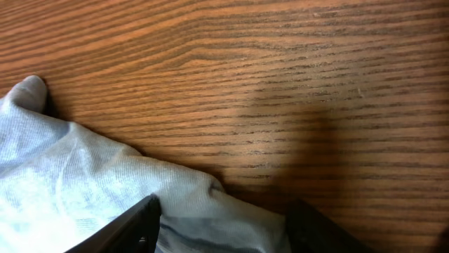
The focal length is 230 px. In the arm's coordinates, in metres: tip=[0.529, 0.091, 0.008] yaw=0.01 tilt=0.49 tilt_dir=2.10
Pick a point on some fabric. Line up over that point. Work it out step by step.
Fabric: pixel (75, 176)
Going straight down, the gripper lands at: (221, 209)
Offset right in the image ≈ -0.073 m
Offset up in the image ≈ 0.010 m
Image right, in the arm's axes = (cos(yaw), sin(yaw)) = (cos(0.01), sin(0.01)) = (1.000, 0.010)
Image up, in the arm's axes = (-sin(yaw), cos(yaw)) = (-0.010, 1.000)
Move = offset right × image right + offset up × image up = -0.073 × (1.000, 0.010) + 0.010 × (-0.010, 1.000) = (-0.073, 0.009) m
New position = tip + move = (0.529, 0.091) + (-0.073, 0.009) = (0.456, 0.100) m
Distance to move = √((-0.073)² + 0.009²) = 0.074 m
Lined up already (within 0.02 m)? 0.074 ≥ 0.02, so no
